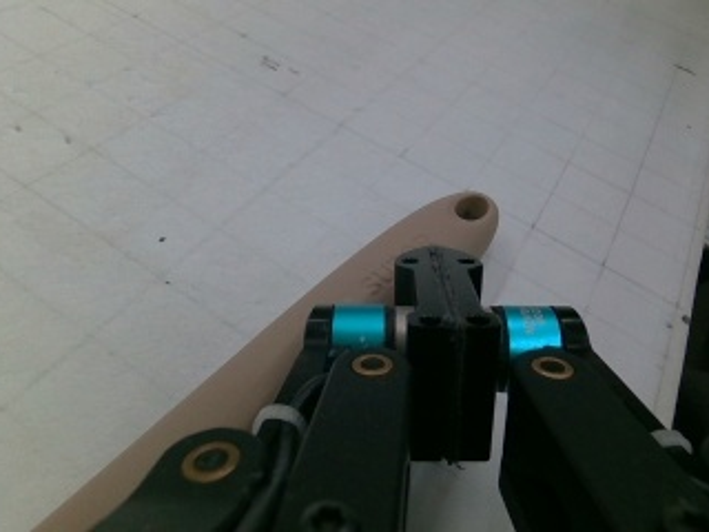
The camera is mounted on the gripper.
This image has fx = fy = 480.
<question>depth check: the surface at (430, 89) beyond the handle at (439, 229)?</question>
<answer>yes</answer>
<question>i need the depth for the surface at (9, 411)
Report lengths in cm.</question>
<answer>10.0 cm</answer>
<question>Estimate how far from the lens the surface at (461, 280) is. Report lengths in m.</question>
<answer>0.088 m</answer>
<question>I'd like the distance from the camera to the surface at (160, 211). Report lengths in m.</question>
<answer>0.134 m</answer>
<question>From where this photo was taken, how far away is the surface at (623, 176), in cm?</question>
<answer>16.9 cm</answer>
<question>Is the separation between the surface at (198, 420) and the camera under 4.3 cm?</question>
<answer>no</answer>
